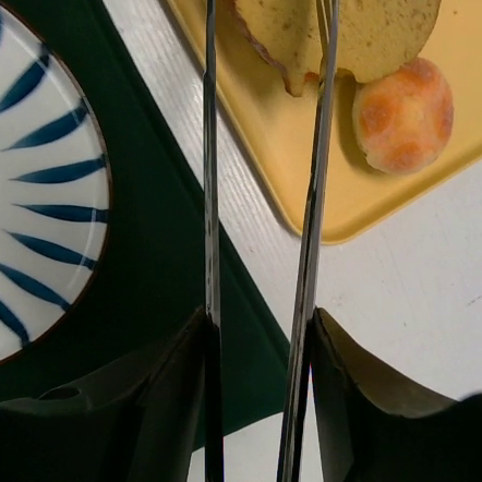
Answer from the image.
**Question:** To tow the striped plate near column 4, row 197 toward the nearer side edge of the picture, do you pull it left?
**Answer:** Yes.

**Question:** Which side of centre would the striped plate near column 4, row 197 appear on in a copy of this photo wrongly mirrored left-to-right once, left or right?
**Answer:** Right.

